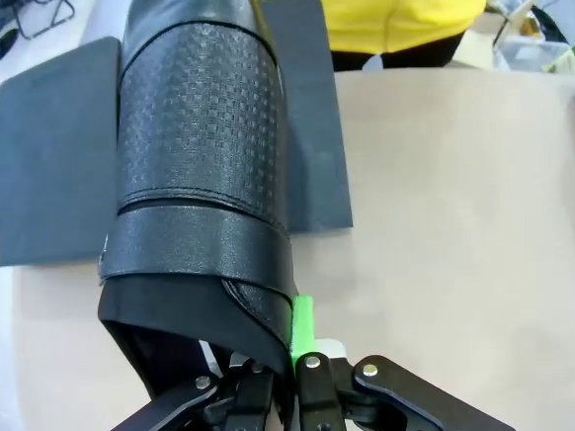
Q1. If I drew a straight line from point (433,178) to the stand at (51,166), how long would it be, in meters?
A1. Around 0.438 meters

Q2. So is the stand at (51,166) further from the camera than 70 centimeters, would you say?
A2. No

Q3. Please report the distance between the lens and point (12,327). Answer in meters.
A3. Around 0.394 meters

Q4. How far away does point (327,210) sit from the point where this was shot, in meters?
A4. Around 0.325 meters

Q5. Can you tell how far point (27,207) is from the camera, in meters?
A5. Around 0.347 meters

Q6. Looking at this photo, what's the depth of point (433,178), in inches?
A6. Around 15.3 inches

